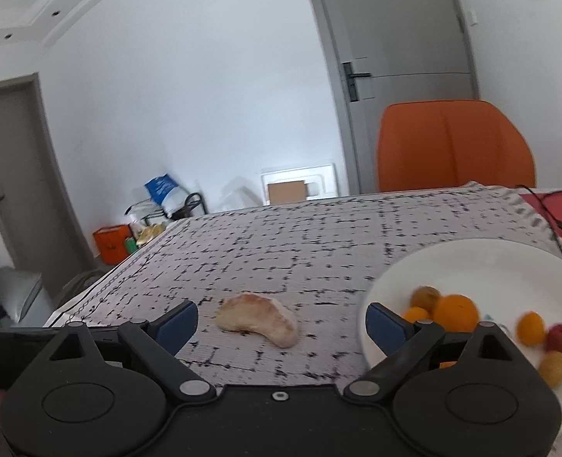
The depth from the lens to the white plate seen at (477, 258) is 0.7 ft.
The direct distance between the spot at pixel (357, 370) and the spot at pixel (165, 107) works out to 6.7 ft.
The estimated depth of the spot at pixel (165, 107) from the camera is 5.8 ft.
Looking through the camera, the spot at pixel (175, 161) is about 6.4 ft away.
